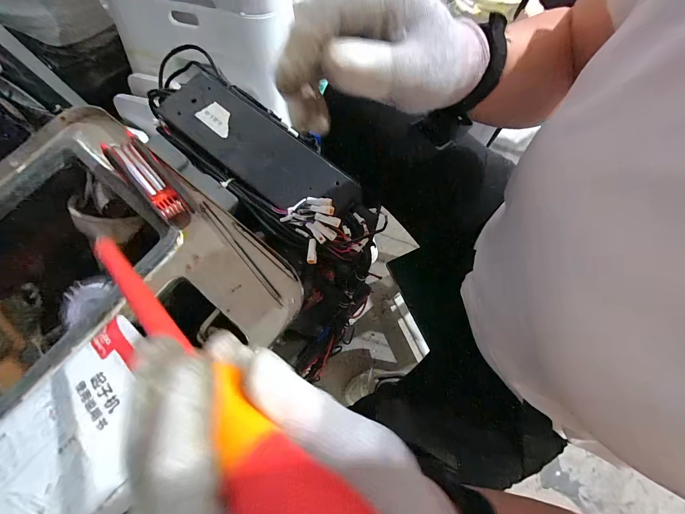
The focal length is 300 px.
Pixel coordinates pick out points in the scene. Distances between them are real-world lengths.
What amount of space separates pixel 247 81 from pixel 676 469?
946 millimetres

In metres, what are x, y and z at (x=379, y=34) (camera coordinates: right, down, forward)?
(0.019, -0.116, 0.155)

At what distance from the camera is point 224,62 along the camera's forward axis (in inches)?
29.25

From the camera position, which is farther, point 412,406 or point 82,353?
point 412,406

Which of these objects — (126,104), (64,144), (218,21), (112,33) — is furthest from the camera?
(112,33)

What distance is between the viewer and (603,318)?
16.5cm

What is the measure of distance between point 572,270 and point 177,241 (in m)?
0.350

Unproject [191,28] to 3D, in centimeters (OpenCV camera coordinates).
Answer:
(-35.4, -53.5, 69.3)

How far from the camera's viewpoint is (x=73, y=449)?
243 mm

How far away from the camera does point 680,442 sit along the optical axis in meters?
0.130

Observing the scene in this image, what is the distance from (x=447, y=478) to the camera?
37.4cm

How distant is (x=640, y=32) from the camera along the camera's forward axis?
15.4 cm

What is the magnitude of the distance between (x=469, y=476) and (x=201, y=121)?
1.832ft

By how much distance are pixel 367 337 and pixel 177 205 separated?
0.672 metres

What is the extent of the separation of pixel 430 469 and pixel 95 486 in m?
0.359

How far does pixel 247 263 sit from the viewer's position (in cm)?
31.3

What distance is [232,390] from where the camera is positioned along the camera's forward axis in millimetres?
107

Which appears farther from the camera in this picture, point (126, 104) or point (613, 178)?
point (126, 104)

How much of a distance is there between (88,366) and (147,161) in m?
0.210

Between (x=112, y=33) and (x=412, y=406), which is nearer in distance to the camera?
(x=412, y=406)

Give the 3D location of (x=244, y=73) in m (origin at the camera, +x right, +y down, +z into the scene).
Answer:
(-0.255, -0.475, 0.763)

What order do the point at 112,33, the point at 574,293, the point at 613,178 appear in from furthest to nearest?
the point at 112,33
the point at 574,293
the point at 613,178

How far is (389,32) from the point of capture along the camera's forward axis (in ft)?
0.512
